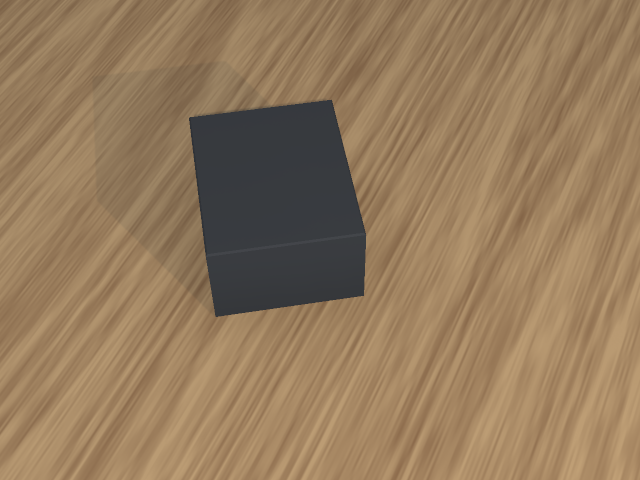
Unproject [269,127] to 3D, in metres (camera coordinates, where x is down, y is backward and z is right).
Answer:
(-0.053, -0.475, -0.024)

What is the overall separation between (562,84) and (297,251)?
0.211m

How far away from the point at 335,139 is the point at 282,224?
57 mm

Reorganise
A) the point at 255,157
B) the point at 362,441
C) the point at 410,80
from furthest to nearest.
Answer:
the point at 410,80 > the point at 255,157 > the point at 362,441

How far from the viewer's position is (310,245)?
43.3 cm

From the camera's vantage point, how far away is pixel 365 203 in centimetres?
50.6

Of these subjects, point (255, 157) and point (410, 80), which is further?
point (410, 80)

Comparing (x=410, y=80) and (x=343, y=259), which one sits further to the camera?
(x=410, y=80)

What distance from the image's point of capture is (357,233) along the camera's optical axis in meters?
0.433

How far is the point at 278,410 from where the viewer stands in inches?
17.00

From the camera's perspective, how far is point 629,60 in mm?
571

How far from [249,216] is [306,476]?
0.114 meters

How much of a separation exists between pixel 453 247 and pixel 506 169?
0.197ft

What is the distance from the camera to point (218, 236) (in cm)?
43.3

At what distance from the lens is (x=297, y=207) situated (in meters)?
0.443

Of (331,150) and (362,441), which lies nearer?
(362,441)

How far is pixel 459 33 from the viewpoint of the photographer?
58.8 cm

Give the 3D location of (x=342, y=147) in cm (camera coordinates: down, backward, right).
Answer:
(-4.3, -46.6, 1.0)

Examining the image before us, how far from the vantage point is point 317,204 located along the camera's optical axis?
444 millimetres

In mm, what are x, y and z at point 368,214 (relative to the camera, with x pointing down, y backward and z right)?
(-13, -501, 24)

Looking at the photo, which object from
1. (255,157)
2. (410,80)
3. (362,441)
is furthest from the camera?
(410,80)

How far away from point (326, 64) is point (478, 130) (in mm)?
97

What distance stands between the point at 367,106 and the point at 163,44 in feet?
0.422
